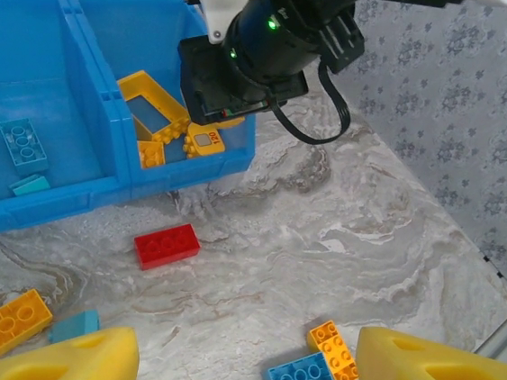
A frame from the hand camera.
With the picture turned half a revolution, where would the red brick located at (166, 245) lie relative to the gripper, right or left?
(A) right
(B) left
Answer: A
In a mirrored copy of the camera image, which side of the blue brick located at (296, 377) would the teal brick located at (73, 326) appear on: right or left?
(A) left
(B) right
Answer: B
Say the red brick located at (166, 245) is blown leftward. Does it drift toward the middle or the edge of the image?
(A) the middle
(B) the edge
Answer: B
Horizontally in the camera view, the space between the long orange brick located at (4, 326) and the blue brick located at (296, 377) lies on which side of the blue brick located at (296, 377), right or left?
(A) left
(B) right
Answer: A
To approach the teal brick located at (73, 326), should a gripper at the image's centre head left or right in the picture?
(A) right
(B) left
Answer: B
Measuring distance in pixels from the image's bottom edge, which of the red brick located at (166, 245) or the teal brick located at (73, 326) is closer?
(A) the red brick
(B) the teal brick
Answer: B
